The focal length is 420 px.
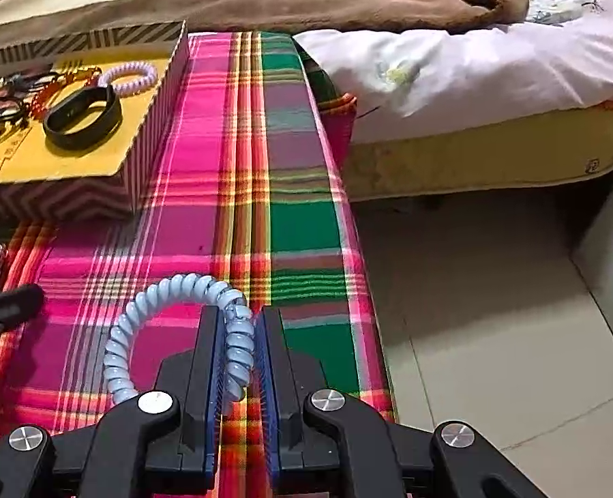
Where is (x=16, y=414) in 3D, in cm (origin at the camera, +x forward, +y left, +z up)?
(14.7, 12.7, -8.0)

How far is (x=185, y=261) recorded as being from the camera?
8.35 inches

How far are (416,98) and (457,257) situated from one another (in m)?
0.463

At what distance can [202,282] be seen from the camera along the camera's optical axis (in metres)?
0.132

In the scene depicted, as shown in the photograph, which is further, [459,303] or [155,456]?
[459,303]

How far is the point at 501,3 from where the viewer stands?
0.605 metres

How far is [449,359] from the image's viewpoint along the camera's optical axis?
0.739 meters

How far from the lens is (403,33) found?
57.2 cm

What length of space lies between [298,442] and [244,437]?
3.78 inches

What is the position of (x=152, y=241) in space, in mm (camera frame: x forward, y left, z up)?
(219, 84, 4)

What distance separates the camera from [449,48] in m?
0.538

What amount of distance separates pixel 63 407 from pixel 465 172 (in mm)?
633

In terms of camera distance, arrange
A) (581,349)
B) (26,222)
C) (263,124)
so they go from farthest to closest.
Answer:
(581,349)
(263,124)
(26,222)

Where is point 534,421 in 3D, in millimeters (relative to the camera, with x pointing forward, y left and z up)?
(657, -438, -325)

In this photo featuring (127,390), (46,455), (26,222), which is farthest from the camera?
(26,222)

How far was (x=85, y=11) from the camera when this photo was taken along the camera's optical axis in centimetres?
59.3

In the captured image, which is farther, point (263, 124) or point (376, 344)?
point (263, 124)

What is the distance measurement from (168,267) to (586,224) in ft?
3.164

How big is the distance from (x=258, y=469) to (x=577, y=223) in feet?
3.370

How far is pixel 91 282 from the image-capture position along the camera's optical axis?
0.650 feet

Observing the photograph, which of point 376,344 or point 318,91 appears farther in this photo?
point 318,91

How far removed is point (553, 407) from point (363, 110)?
0.656m

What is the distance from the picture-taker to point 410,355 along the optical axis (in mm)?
744
